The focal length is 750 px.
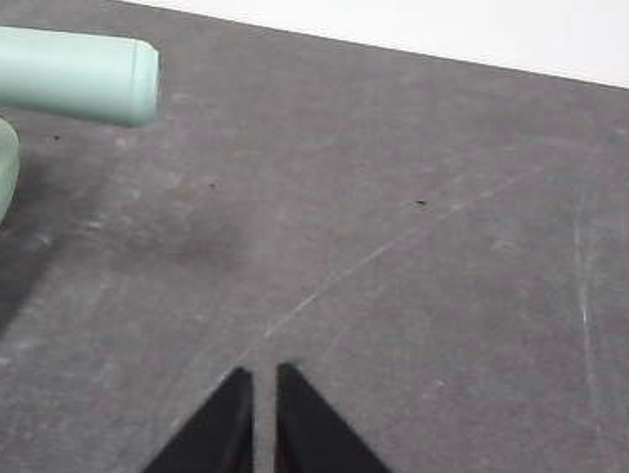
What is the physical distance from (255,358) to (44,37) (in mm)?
156

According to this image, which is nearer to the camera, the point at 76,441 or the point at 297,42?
the point at 76,441

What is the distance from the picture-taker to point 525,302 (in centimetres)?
39.9

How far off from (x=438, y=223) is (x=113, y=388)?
230 mm

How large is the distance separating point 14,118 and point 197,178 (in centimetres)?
13.1

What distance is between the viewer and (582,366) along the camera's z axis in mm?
364

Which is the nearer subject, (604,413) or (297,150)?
(604,413)

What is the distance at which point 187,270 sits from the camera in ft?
1.21

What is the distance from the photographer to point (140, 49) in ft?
0.86

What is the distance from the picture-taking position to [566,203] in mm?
506

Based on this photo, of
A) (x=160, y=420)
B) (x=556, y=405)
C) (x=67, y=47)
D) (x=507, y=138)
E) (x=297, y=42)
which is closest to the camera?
(x=67, y=47)

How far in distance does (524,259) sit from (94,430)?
0.861 ft

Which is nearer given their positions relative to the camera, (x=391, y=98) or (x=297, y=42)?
(x=391, y=98)

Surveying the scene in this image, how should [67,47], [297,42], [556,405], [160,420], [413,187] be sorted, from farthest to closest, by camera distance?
1. [297,42]
2. [413,187]
3. [556,405]
4. [160,420]
5. [67,47]

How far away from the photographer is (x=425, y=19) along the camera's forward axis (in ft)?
2.34

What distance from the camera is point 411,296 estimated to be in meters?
0.39

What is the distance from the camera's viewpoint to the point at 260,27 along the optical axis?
2.347 ft

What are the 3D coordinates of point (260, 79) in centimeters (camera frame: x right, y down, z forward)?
(-4.3, -12.7, 60.3)

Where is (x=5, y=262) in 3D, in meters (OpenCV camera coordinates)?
(-0.144, 0.012, 0.346)

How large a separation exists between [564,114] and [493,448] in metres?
0.41

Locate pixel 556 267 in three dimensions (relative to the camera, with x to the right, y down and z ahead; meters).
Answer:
(0.134, 0.017, 0.434)

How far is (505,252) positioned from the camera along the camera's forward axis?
17.29 inches

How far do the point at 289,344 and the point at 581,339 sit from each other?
147 millimetres
